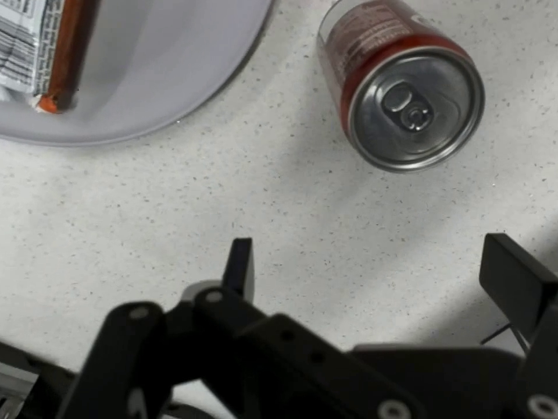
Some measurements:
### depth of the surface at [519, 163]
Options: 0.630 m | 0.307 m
0.307 m

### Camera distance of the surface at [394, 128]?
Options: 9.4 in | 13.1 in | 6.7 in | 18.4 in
6.7 in

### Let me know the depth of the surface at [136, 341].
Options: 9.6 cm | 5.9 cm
9.6 cm

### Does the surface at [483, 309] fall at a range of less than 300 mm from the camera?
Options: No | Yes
No

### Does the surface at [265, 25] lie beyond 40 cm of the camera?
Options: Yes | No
No

